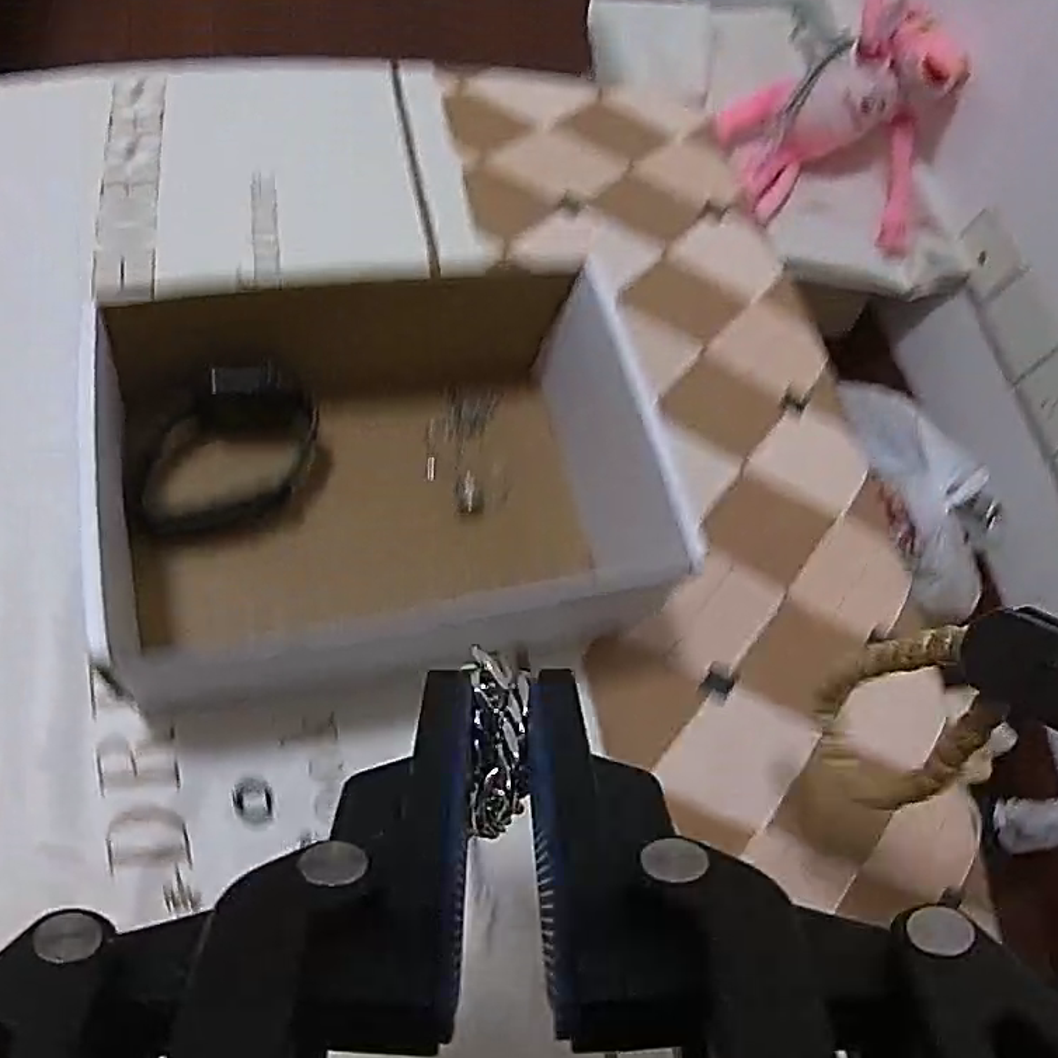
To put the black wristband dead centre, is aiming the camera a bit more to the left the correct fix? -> Yes
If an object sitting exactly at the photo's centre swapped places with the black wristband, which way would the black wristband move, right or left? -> Right
